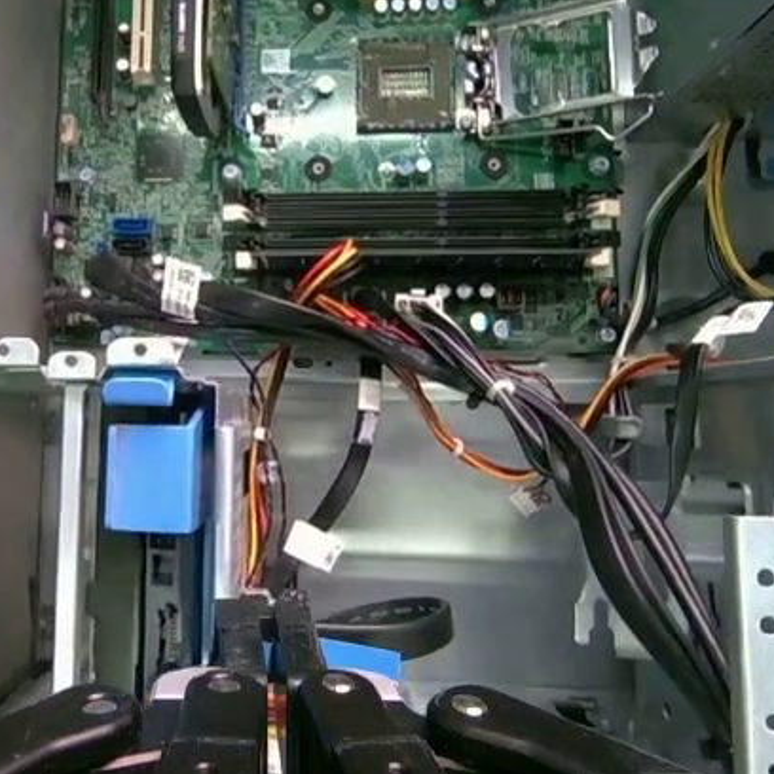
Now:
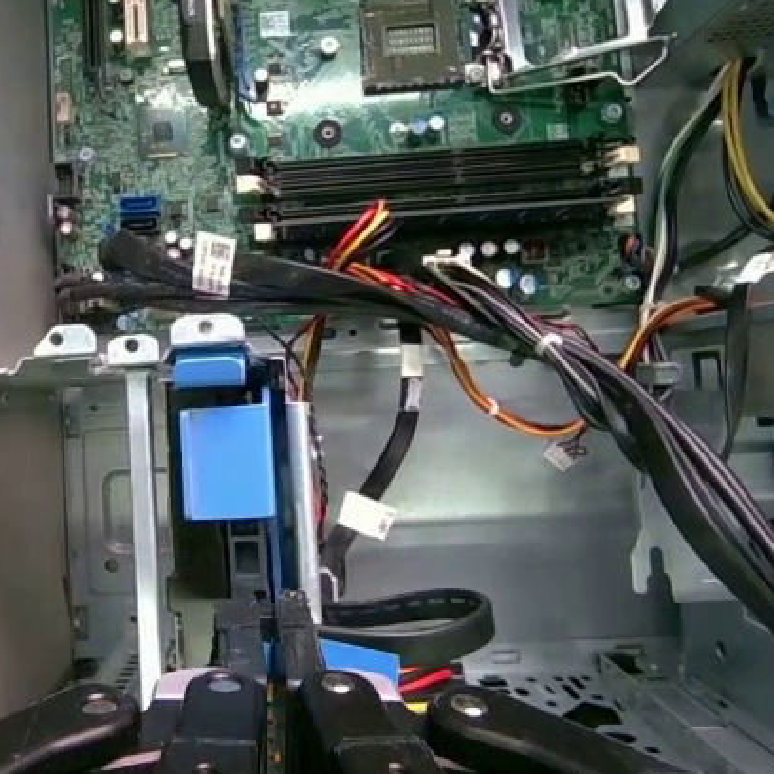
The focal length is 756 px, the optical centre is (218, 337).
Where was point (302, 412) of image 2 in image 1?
[232, 437]
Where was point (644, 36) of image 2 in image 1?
[631, 93]
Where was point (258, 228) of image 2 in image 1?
[239, 256]
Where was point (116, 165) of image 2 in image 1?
[114, 187]
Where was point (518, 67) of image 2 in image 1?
[508, 115]
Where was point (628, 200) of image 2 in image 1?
[604, 252]
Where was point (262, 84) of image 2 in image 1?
[258, 118]
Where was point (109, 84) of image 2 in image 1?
[113, 109]
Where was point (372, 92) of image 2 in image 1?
[364, 131]
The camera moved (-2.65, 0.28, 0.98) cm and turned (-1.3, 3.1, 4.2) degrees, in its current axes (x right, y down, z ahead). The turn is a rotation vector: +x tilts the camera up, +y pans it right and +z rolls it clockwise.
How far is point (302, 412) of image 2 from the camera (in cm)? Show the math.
Match in image 1: (232, 437)
Lens distortion: small
Corrected for the turn = (232, 437) rotated by (1.3, -3.1, -4.2) degrees = (198, 420)
Parallax in x = 198 - 302 = -104 px
Pixels from centre = 198 - 218 = -20 px
Depth = (focal length * move right - pixels from centre * move ahead) / parallax = (756 * (-2.65) - (-20) * 0.98) / (-104) = (-2003.4 - (-19.6)) / (-104) = -1983.8 / (-104) = 19.1 cm
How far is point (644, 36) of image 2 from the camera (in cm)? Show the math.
Match in image 1: (631, 93)
Lens distortion: small
Corrected for the turn = (631, 93) rotated by (1.3, -3.1, -4.2) degrees = (563, 53)
Parallax in x = 563 - 644 = -81 px
Pixels from centre = 563 - 218 = 345 px
Depth = (focal length * move right - pixels from centre * move ahead) / parallax = (756 * (-2.65) - 345 * 0.98) / (-81) = (-2003.4 - 338.1) / (-81) = -2341.5 / (-81) = 28.9 cm
